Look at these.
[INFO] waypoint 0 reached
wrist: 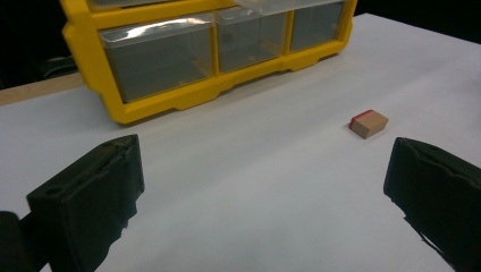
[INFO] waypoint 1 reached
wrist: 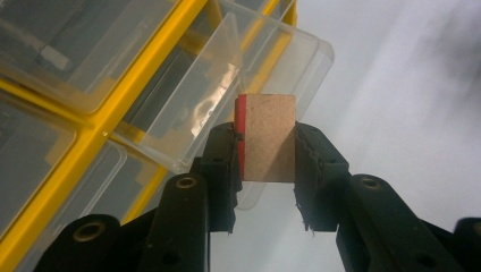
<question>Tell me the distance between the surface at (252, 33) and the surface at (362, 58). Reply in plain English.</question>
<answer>It's about 24.7cm.</answer>
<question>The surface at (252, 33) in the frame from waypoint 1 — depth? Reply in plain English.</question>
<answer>Its depth is about 18.6cm.</answer>
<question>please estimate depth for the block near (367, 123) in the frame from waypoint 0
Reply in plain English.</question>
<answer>It's 27.2cm away.</answer>
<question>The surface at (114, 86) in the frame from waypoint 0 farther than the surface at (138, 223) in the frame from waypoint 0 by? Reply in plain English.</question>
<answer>by 4.9cm</answer>
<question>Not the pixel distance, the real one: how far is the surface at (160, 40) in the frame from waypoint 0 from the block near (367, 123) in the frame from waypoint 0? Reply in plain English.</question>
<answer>Best guess: 24.0cm.</answer>
